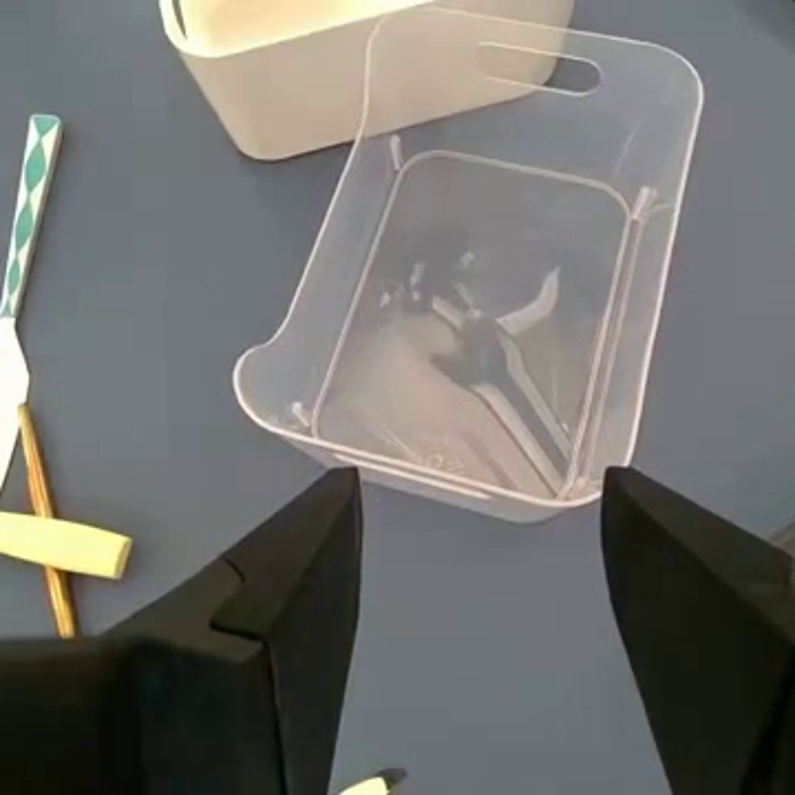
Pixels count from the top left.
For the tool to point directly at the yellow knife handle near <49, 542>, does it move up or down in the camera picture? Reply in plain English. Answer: Shift down, then it points at the yellow knife handle near <49, 542>.
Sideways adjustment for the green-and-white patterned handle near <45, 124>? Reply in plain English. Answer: Something like 21.1 centimetres left.
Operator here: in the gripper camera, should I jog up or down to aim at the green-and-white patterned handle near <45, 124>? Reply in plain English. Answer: Head up to aim at the green-and-white patterned handle near <45, 124>.
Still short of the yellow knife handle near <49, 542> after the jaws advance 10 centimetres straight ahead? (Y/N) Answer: Y
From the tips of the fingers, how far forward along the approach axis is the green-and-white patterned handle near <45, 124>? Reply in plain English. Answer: Around 31.7 centimetres forward.
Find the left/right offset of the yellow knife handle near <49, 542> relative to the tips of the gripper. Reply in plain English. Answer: 16.1 centimetres left.
